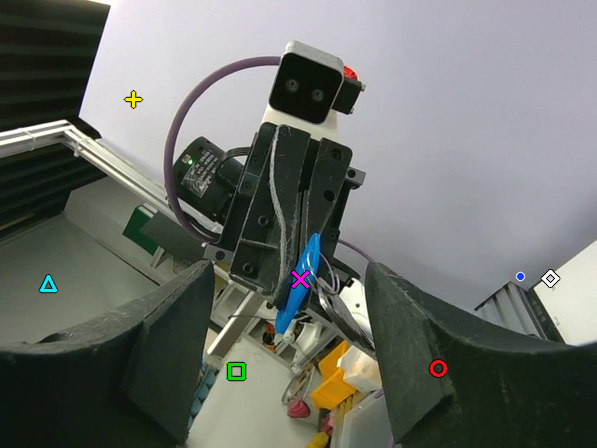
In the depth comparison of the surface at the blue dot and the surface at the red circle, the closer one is the surface at the red circle.
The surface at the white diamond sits 61.4 centimetres from the camera.
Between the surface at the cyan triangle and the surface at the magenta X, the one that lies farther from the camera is the surface at the cyan triangle.
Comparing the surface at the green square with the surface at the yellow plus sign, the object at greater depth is the surface at the green square.
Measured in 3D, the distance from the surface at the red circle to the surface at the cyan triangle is 361.7 centimetres.
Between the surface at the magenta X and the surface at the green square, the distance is 287.6 centimetres.
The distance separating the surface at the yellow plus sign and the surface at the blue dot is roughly 82.4 centimetres.
